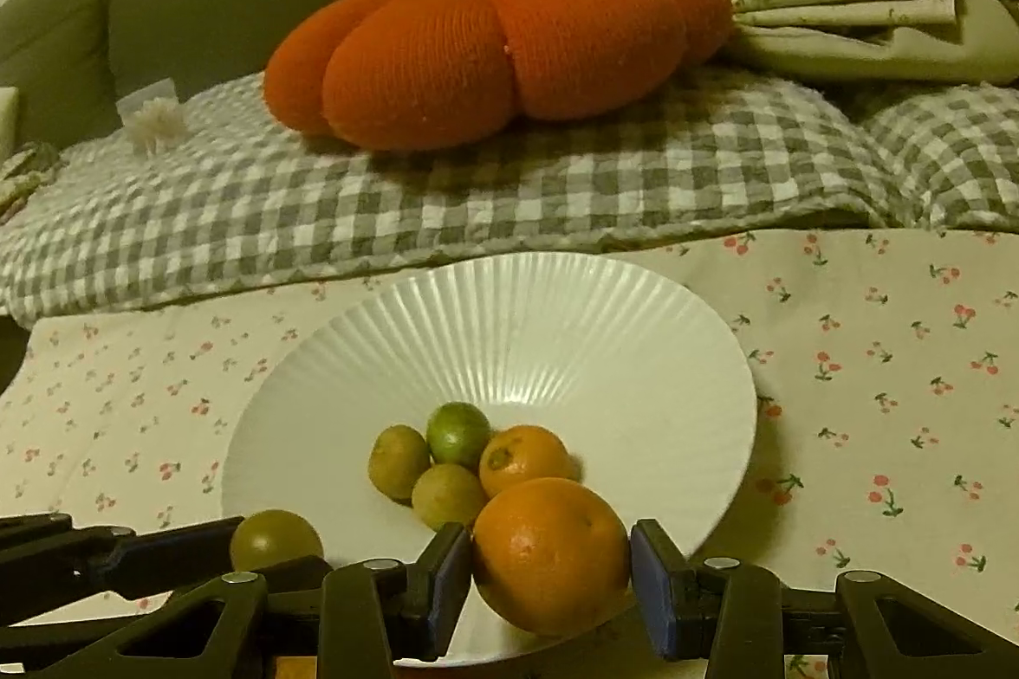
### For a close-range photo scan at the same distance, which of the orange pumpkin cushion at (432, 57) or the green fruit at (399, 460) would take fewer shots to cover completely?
the green fruit

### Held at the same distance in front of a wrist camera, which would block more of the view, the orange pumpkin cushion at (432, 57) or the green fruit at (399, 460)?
the orange pumpkin cushion

